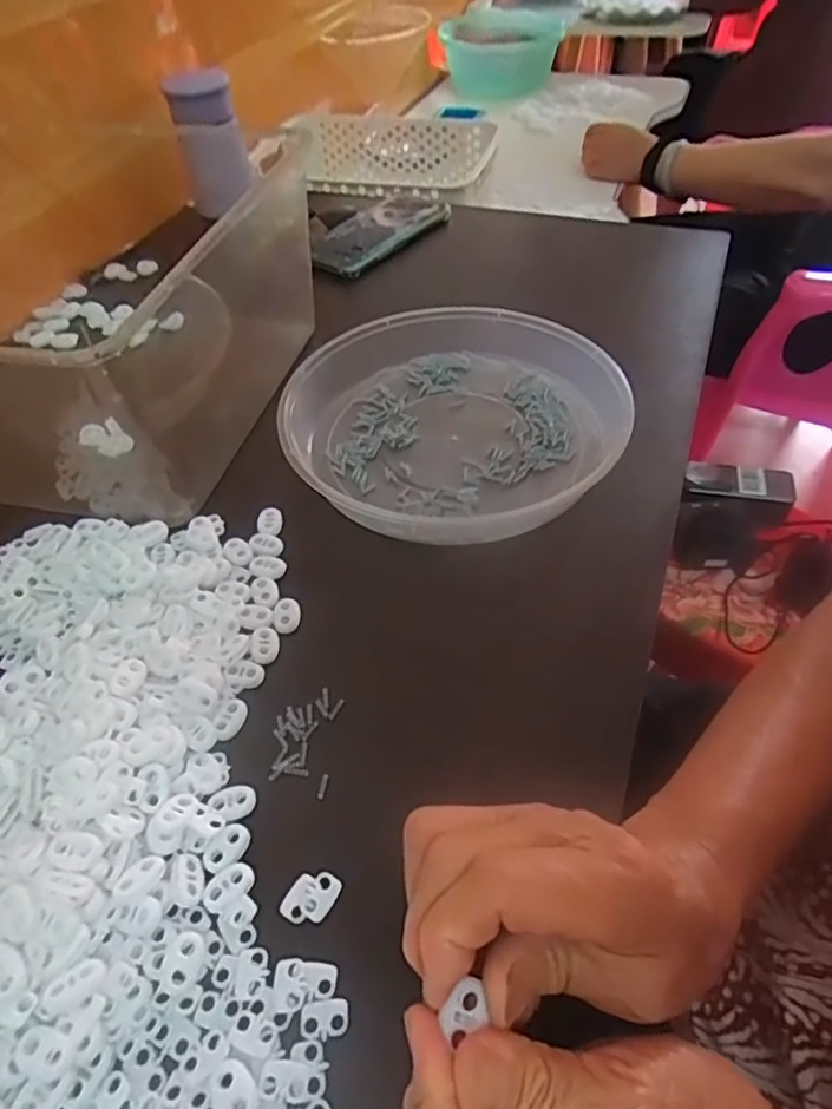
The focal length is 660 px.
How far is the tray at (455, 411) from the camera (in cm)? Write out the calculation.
Endpoints: (276, 425), (634, 425)
True size ~ 25.3 cm
Size in pixels = 634 - 276 = 358 px
Depth = focal length * true size / size in pixels = 660 * 25.3 / 358 = 46.6 cm
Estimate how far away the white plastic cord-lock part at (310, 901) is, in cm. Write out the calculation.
Endpoints: (328, 872), (293, 925)
True size ~ 2.7 cm
Size in pixels = sqrt((328 - 293)**2 + (925 - 872)**2) = 64 px
Depth = focal length * true size / size in pixels = 660 * 2.7 / 64 = 27.8 cm
